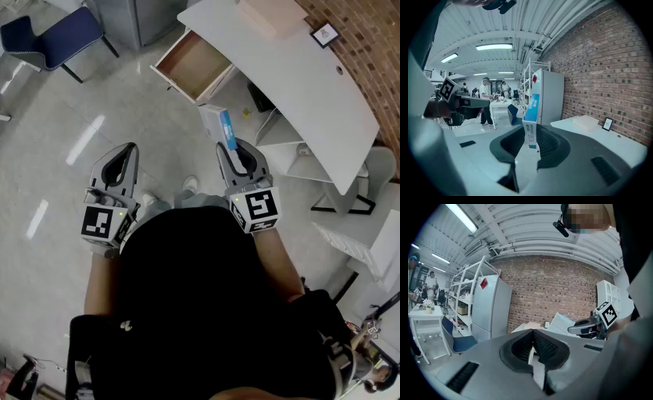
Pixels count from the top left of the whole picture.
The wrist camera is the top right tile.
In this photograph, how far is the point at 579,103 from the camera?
2.609ft

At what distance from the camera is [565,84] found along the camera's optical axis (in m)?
1.089

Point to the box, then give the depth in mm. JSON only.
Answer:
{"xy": [531, 114], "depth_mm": 96}

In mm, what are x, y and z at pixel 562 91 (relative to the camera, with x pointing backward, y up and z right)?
(-1068, 122, 660)

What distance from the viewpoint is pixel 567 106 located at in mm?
1061

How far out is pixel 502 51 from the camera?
1.985 m

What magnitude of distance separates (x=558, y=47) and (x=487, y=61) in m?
3.462

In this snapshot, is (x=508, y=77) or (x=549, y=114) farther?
(x=508, y=77)

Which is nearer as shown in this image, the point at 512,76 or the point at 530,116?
the point at 530,116

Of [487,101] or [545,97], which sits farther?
[545,97]

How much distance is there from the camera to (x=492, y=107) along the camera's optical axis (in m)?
1.343

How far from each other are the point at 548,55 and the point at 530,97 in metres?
1.458

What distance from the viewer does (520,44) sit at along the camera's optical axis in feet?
5.433

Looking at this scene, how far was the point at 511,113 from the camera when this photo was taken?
1.178m

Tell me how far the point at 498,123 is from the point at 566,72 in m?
2.414

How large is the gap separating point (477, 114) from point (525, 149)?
4.035 ft

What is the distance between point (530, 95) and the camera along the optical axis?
4.725 ft

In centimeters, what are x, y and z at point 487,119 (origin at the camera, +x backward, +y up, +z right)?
(-150.9, -71.7, -136.2)
